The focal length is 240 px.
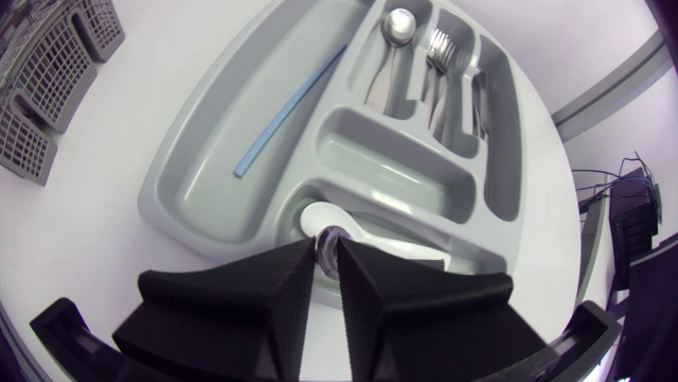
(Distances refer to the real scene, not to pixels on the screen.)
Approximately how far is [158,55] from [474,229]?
0.34 meters

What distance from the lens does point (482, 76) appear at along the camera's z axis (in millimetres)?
275

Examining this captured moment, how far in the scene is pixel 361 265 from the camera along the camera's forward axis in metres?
0.06

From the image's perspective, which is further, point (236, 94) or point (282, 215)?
point (236, 94)

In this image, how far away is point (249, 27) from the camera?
154 mm

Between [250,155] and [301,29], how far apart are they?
0.16 m

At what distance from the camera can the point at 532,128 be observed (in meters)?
0.29

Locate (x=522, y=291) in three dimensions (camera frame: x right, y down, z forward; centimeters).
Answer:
(22.9, 13.3, 19.3)

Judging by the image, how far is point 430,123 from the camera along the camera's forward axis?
218mm

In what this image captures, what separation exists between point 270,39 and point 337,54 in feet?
0.23

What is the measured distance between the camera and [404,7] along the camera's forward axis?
24.8 centimetres

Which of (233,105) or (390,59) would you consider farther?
(390,59)

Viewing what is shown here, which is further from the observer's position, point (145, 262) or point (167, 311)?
point (145, 262)

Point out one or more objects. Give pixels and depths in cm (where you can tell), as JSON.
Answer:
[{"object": "white spoon", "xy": [321, 221]}, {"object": "blue stick", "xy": [288, 111], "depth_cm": 18.8}]

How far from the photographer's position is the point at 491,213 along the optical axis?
6.21 inches

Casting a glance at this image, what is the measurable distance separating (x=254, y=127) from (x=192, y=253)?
0.347ft

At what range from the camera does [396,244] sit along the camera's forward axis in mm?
170

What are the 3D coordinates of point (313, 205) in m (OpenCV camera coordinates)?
(-0.010, 0.016, 0.148)
